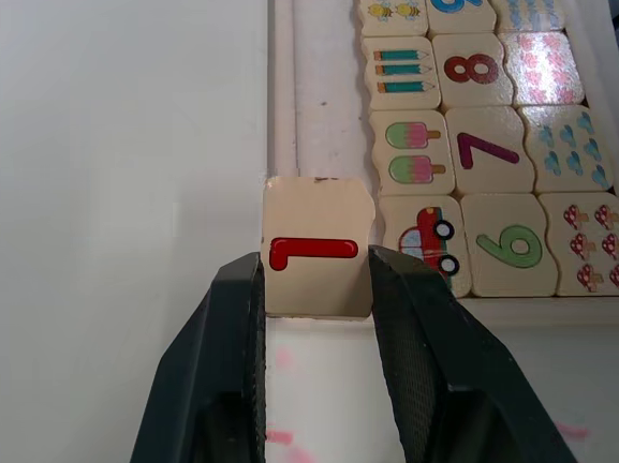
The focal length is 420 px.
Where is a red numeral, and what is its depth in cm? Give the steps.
Position in the image: (283, 247)
Opposite edges: (269, 254), (356, 254)
Size in the image = 356 - 269 = 87 px
Real size ≈ 2.0 cm
Depth = focal length × real size / size in the image = 420 × 2.0 / 87 = 9.7 cm
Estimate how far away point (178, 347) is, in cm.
6.9
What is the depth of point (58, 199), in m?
0.161
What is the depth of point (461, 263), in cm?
14.2
